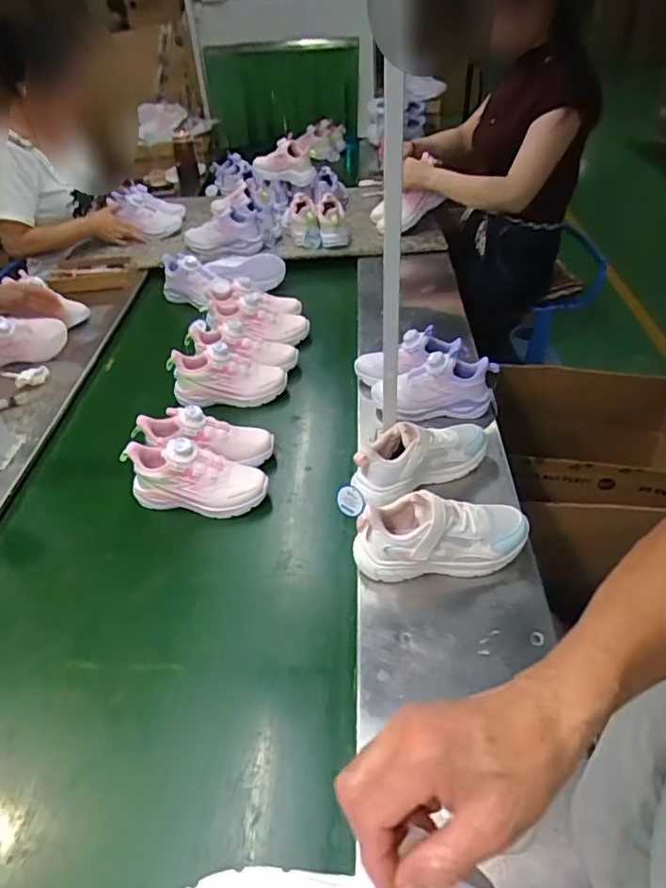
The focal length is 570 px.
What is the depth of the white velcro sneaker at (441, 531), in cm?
74.5
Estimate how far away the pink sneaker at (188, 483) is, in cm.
87.7
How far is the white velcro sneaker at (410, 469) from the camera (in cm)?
85.8
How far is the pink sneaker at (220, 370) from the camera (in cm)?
109.1
